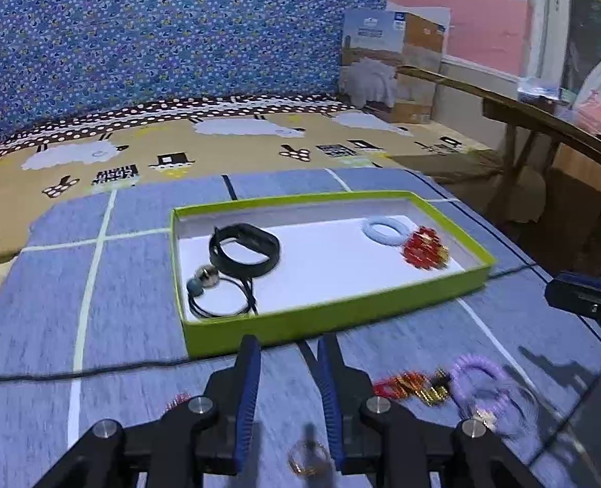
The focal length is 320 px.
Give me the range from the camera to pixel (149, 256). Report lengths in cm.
Seen from the camera, pixel (149, 256) lies at a depth of 27.2 centimetres.

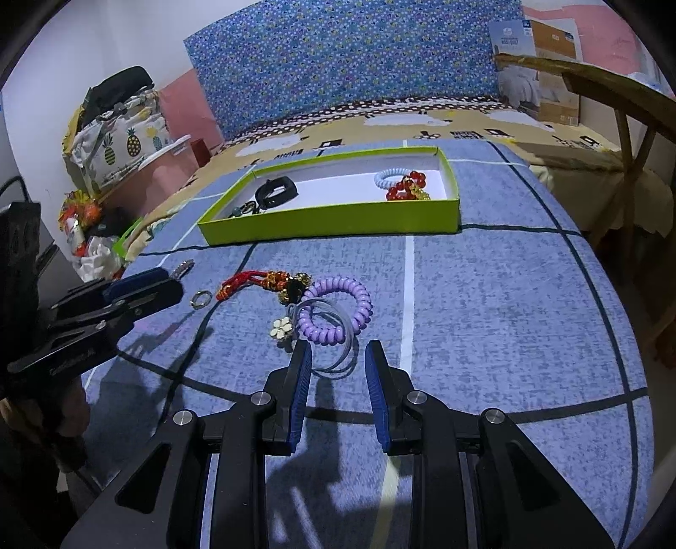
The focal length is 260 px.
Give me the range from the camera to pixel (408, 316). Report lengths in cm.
Seen from the camera, pixel (408, 316) lies at a depth of 16.1 centimetres.

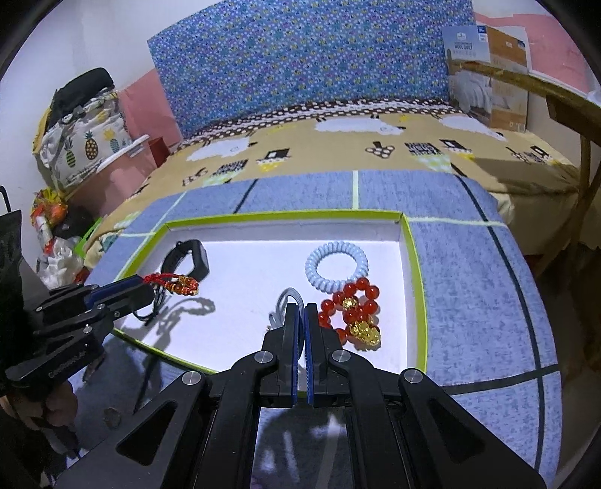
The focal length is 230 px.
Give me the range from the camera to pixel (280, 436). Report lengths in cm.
Seen from the camera, pixel (280, 436) lies at a depth of 10.7 centimetres.

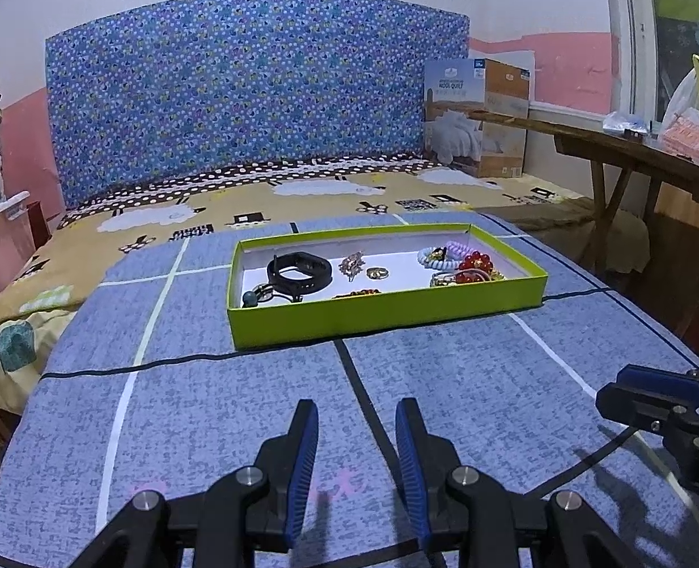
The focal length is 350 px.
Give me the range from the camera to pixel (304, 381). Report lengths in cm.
Seen from the camera, pixel (304, 381) lies at a depth of 21.5 centimetres.

